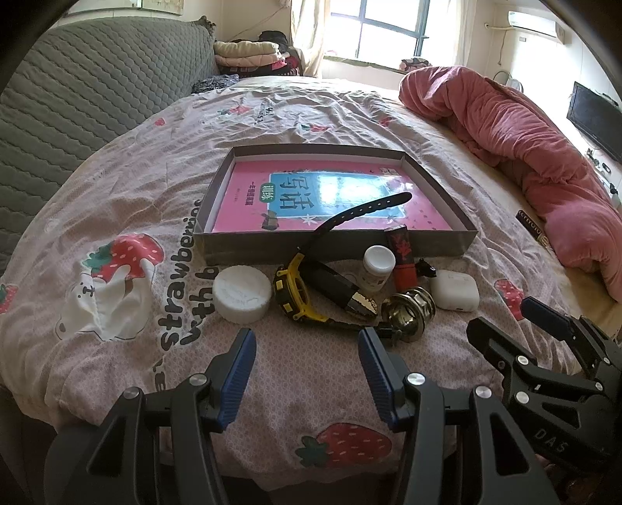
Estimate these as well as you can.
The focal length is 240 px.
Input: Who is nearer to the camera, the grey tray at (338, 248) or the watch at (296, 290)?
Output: The watch.
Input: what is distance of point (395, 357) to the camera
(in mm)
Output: 91 millimeters.
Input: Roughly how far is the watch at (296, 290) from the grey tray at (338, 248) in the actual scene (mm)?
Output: 63 millimeters.
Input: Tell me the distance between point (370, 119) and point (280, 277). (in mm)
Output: 634 millimeters.
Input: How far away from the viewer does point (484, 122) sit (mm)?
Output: 491 millimeters.
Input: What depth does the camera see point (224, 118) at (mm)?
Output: 513 millimeters.
